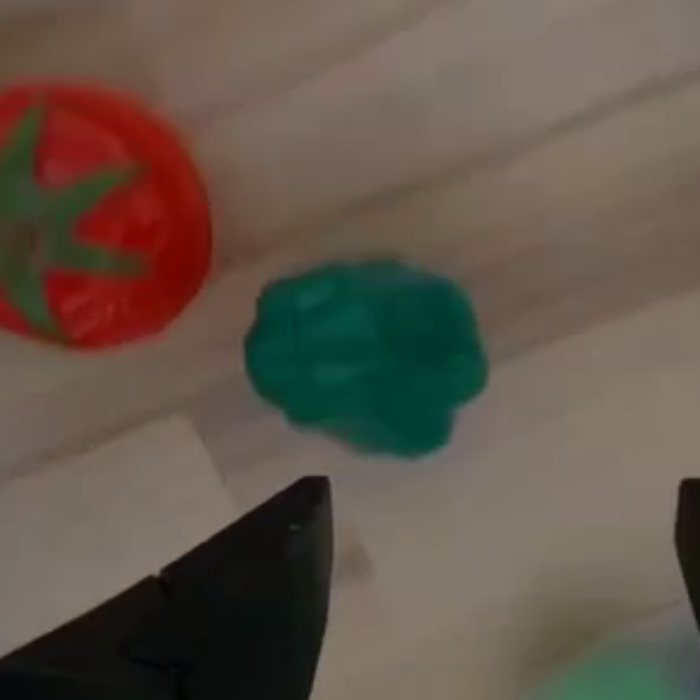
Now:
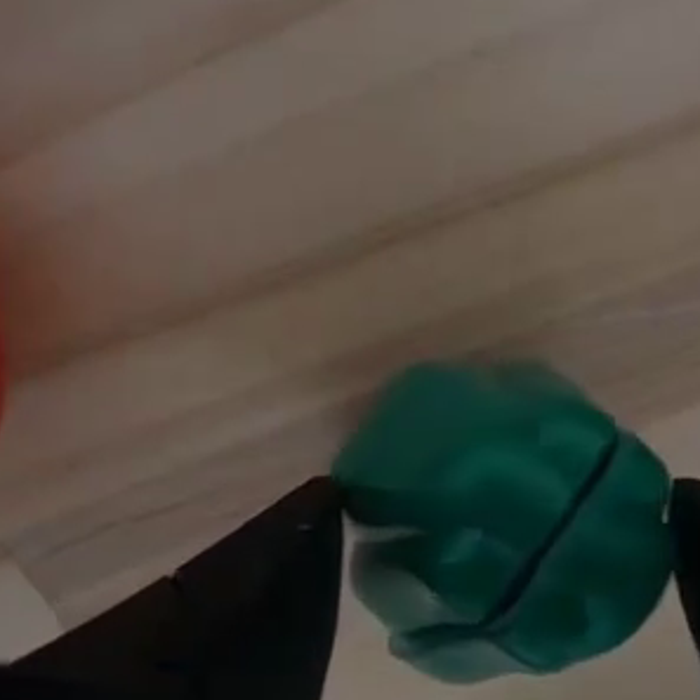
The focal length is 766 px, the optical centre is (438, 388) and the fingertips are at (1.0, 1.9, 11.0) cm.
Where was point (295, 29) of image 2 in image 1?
[381, 45]
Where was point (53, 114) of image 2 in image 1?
[240, 96]
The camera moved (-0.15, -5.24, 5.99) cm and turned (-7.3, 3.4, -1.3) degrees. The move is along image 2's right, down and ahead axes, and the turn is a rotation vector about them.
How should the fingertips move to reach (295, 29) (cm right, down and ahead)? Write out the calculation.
In image 1: (381, 45)
Lens distortion: small
Corrected for the turn = (381, 45) rotated by (7.3, -3.4, 1.3) degrees = (339, -84)
Shift in y = -84 − 29 = -113 px
Pixels from centre = -84 − 388 = -472 px
Depth = (focal length × move down − pixels from centre × move ahead) / shift = (766 × (-5.24) − (-472) × 5.99) / (-113) = (-4013.84 − (-2827.28)) / (-113) = -1186.56 / (-113) = 10.5 cm
Right of the camera = (x − centre x) × depth / focal length = (295 − 438) × 10.5 / 766 = -2.0 cm
Down from the camera = (y − centre y) × depth / focal length = (29 − 388) × 10.5 / 766 = -4.9 cm
From the fingertips = (right, down, depth) − fingertips = (-2.0, -4.9, 10.5) − (1.0, 1.9, 11.0) = (-3.0, -6.8, -0.5) cm
Between the fingers? no
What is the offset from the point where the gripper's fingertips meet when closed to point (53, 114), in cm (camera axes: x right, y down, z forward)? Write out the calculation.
In image 1: (240, 96)
Lens distortion: small
Corrected for the turn = (240, 96) rotated by (7.3, -3.4, 1.3) degrees = (185, -34)
Shift in y = -34 − 114 = -148 px
Pixels from centre = -34 − 388 = -422 px
Depth = (focal length × move down − pixels from centre × move ahead) / shift = (766 × (-5.24) − (-422) × 5.99) / (-148) = (-4013.84 − (-2527.78)) / (-148) = -1486.06 / (-148) = 10.0 cm
Right of the camera = (x − centre x) × depth / focal length = (53 − 438) × 10.0 / 766 = -5.0 cm
Down from the camera = (y − centre y) × depth / focal length = (114 − 388) × 10.0 / 766 = -3.6 cm
From the fingertips = (right, down, depth) − fingertips = (-5.0, -3.6, 10.0) − (1.0, 1.9, 11.0) = (-6.0, -5.5, -1.0) cm
Between the fingers? no
